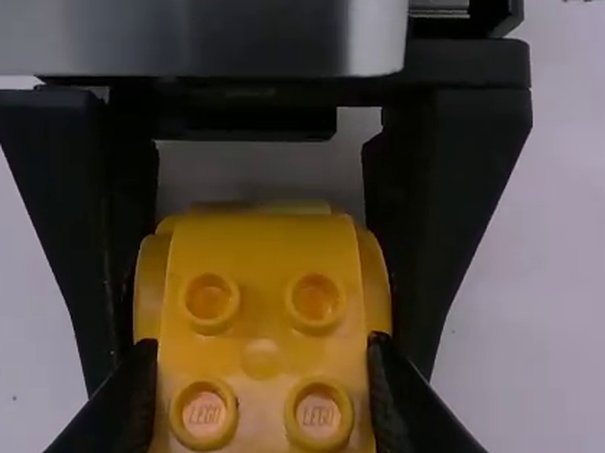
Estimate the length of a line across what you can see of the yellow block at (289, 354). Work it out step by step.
Actual span ≈ 3.2 cm
Edge pixels: (159, 354), (364, 354)
Span in pixels = 364 - 159 = 205 px
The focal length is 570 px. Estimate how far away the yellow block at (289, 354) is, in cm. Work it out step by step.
Depth = focal length * actual span / span in pixels = 570 * 3.2 / 205 = 8.9 cm
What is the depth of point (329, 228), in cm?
10.1
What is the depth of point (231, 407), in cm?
8.1
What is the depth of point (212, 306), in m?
0.092
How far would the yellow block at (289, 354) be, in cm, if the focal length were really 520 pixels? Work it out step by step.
Depth = focal length * actual span / span in pixels = 520 * 3.2 / 205 = 8.1 cm
